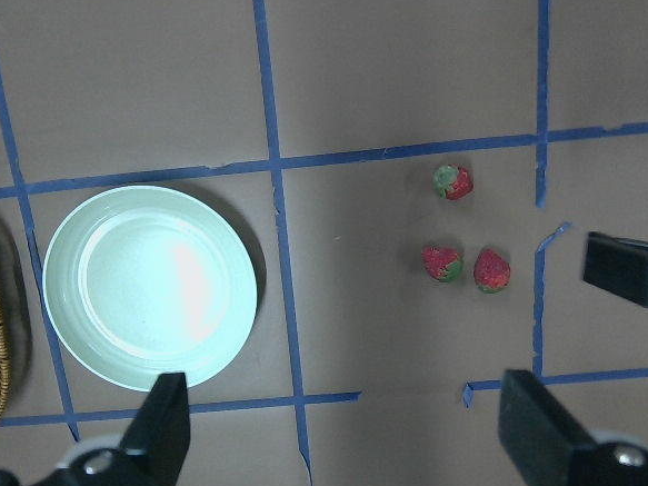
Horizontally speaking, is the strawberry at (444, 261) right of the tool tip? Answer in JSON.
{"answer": true}
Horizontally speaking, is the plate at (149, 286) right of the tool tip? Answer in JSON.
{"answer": false}
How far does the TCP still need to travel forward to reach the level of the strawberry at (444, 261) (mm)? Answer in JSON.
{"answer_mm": 307}
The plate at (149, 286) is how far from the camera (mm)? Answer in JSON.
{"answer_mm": 494}
